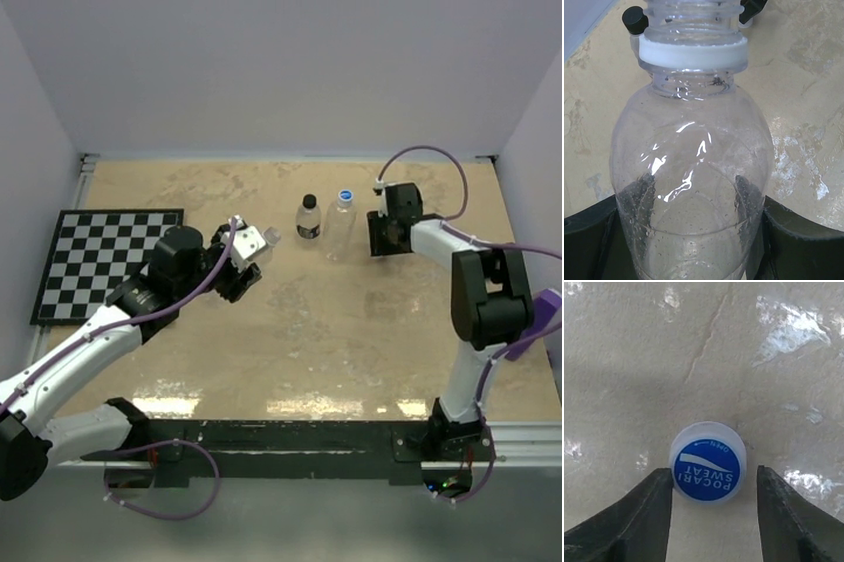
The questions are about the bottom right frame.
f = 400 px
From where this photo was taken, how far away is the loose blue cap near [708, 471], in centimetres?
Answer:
14.5
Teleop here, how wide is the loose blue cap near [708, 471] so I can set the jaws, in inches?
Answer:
1.1
